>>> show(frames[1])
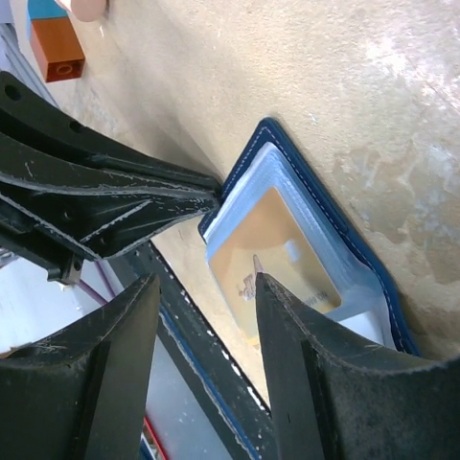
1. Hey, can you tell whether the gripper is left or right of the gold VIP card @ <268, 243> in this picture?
left
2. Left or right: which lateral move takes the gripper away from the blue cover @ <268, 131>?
left
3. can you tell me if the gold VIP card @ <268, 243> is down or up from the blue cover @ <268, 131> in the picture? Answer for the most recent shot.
down
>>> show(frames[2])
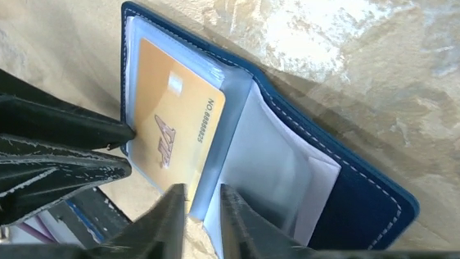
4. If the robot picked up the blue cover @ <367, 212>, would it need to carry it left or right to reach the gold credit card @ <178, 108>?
left
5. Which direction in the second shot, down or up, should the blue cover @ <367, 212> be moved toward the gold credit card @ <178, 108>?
up
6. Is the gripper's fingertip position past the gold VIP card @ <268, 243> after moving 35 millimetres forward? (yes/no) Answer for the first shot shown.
yes
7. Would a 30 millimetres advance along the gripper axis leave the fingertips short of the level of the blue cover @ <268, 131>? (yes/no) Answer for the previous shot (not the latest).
yes
